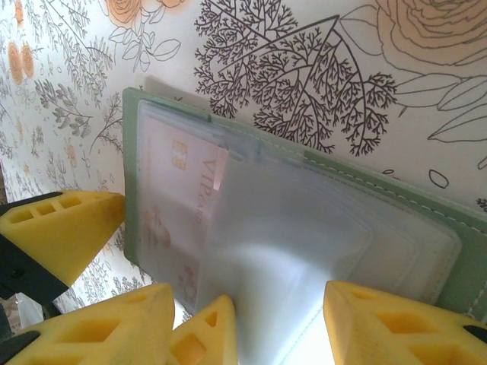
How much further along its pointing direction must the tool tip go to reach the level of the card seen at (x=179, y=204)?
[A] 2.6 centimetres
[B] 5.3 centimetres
[B] 5.3 centimetres

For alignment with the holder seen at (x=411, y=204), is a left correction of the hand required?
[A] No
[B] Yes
[A] No

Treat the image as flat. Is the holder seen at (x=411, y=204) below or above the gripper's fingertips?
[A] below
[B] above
[B] above

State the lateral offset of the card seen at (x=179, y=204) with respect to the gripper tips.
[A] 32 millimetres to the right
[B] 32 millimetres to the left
[B] 32 millimetres to the left

